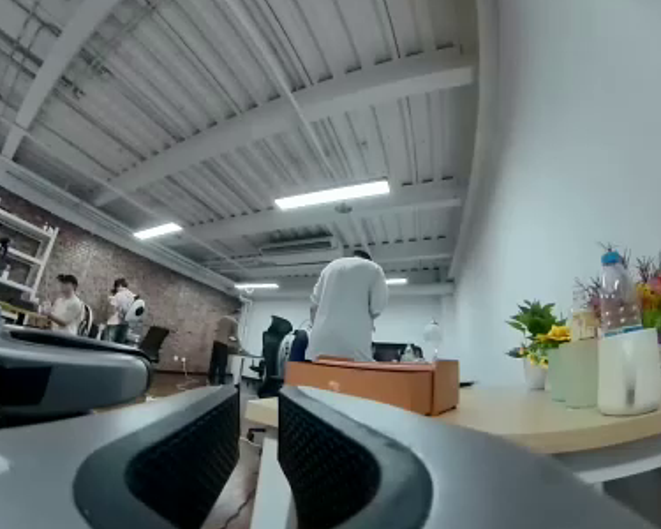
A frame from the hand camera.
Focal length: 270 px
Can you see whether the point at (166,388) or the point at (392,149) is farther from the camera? the point at (166,388)
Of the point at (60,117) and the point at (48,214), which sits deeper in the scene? the point at (48,214)
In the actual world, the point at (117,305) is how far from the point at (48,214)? 2.06 m
